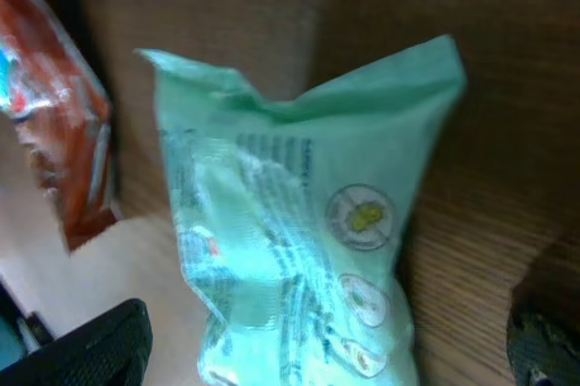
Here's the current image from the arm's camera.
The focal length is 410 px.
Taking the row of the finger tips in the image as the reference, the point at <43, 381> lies below it.
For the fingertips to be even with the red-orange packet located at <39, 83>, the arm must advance 5.0 in.
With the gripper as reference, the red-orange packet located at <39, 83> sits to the left.
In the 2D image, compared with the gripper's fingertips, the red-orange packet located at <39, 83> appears higher.
